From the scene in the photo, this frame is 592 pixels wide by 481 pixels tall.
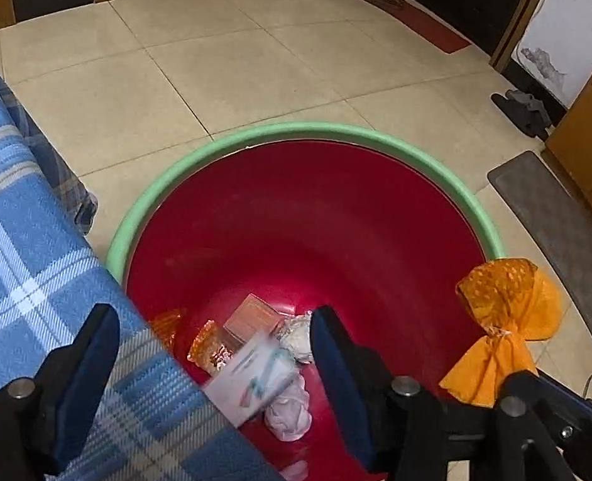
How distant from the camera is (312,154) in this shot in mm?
277

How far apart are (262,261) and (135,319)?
24.5 centimetres

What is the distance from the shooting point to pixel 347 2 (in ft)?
5.893

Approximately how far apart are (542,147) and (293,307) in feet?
5.449

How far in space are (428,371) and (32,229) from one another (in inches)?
11.34

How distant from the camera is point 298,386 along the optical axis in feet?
1.237

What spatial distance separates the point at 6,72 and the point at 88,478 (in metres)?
1.362

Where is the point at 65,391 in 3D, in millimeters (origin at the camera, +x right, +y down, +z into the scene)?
(-48, 34, 68)

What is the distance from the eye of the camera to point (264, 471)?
12.5 cm

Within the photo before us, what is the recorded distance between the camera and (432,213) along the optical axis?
27.4 cm

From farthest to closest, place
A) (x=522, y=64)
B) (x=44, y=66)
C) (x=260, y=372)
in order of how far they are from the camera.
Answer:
(x=522, y=64) → (x=44, y=66) → (x=260, y=372)

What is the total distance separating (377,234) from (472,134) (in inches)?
49.91

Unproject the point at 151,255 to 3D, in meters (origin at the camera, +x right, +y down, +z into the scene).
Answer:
(-0.088, 0.010, 0.227)

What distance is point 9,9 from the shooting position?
3.313 feet

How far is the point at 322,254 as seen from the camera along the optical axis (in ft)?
1.244

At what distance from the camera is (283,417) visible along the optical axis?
0.353 meters

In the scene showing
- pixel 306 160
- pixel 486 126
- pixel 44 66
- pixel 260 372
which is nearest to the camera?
pixel 306 160

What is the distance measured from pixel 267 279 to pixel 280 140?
0.186 meters

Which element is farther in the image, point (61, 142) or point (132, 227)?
point (61, 142)

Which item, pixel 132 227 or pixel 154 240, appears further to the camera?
pixel 154 240

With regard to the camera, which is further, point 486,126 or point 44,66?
point 486,126

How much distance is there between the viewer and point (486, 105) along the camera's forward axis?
5.084 ft

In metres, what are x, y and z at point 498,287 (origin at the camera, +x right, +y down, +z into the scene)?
(0.089, 0.021, 0.152)
